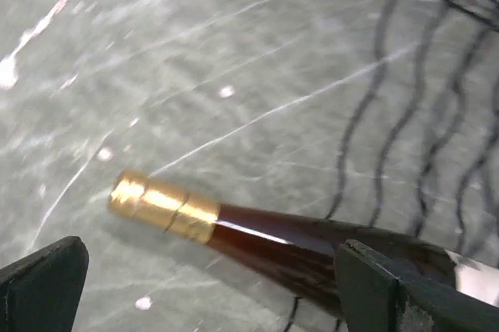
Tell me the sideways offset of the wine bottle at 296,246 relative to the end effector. right 4.9 centimeters
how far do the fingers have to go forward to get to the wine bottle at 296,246 around 6.7 centimeters
